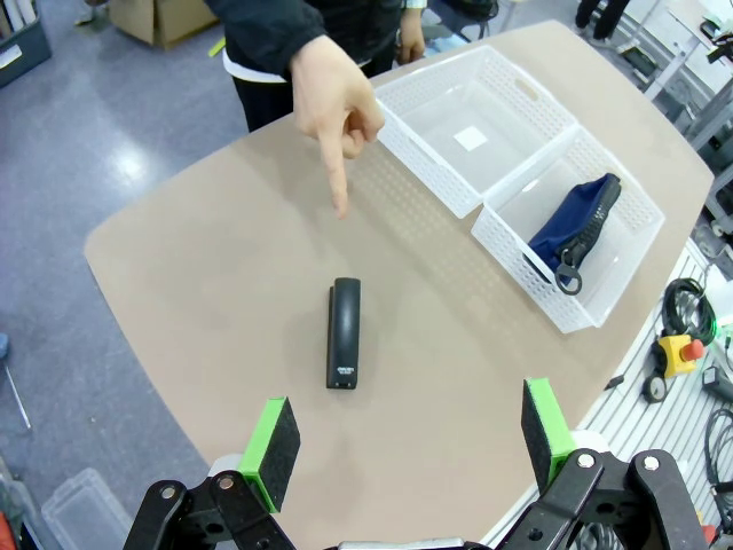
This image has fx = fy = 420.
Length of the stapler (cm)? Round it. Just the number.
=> 12
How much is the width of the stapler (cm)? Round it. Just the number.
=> 3
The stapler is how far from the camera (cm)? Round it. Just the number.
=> 42
